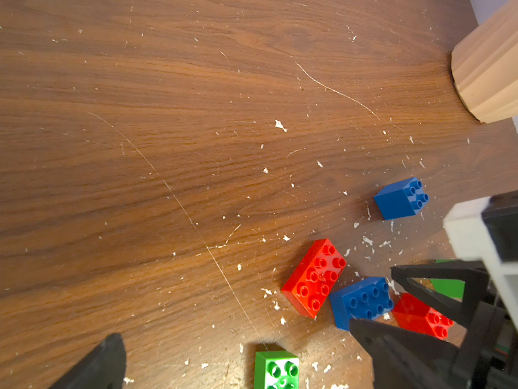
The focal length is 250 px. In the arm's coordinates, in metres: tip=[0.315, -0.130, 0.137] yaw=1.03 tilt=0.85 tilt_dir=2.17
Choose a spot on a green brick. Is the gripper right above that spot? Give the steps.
Green brick: at (276, 364)
Going straight down, the gripper lands at: (180, 300)
Offset right in the image ≈ 0.075 m
Offset up in the image ≈ -0.046 m
Image right, in the arm's axes = (cos(yaw), sin(yaw)) = (cos(1.03), sin(1.03)) = (0.515, 0.857)
Image up, in the arm's axes = (-sin(yaw), cos(yaw)) = (-0.857, 0.515)
Move = offset right × image right + offset up × image up = 0.075 × (0.515, 0.857) + (-0.046) × (-0.857, 0.515) = (0.078, 0.041) m
Goal = tip + move = (0.315, -0.130) + (0.078, 0.041) = (0.393, -0.089) m
Length of the move = √(0.078² + 0.041²) = 0.088 m
Lined up (within 0.02 m)? 0.088 ≥ 0.02, so no
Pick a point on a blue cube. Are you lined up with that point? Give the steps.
Blue cube: at (401, 200)
Going straight down, the gripper lands at: (180, 300)
Offset right in the image ≈ 0.232 m
Offset up in the image ≈ 0.091 m
Image right, in the arm's axes = (cos(yaw), sin(yaw)) = (cos(1.03), sin(1.03)) = (0.515, 0.857)
Image up, in the arm's axes = (-sin(yaw), cos(yaw)) = (-0.857, 0.515)
Move = offset right × image right + offset up × image up = 0.232 × (0.515, 0.857) + 0.091 × (-0.857, 0.515) = (0.041, 0.246) m
Goal = tip + move = (0.315, -0.130) + (0.041, 0.246) = (0.356, 0.116) m
Length of the move = √(0.041² + 0.246²) = 0.249 m
Lined up (within 0.02 m)? 0.249 ≥ 0.02, so no
